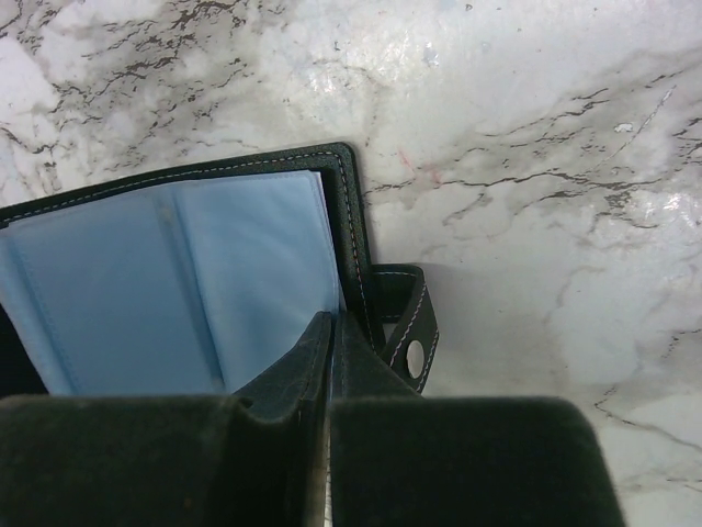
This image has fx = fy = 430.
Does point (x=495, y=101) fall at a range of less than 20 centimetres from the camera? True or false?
True.
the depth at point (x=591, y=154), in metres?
It's 0.110 metres away.
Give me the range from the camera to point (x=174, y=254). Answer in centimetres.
Roughly 15.8 centimetres.
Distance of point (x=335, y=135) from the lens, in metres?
That's 0.131 metres.
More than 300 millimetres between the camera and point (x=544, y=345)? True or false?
False.
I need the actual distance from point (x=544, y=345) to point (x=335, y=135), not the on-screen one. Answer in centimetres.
Roughly 9.2 centimetres in a straight line.
